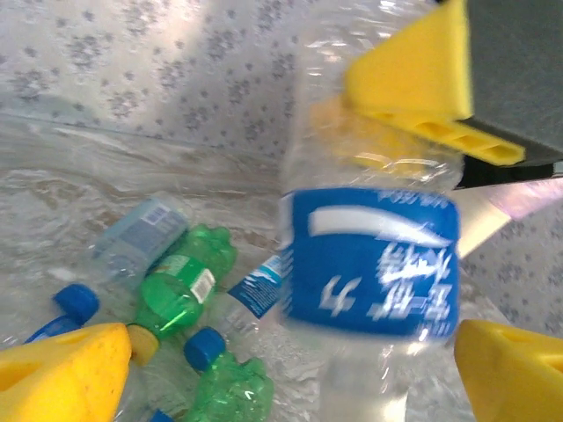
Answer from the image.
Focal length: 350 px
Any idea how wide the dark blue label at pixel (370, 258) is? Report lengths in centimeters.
5.4 centimeters.
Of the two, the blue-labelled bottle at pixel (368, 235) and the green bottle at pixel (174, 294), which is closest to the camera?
The blue-labelled bottle.
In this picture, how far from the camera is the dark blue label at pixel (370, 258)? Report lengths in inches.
3.9 inches.
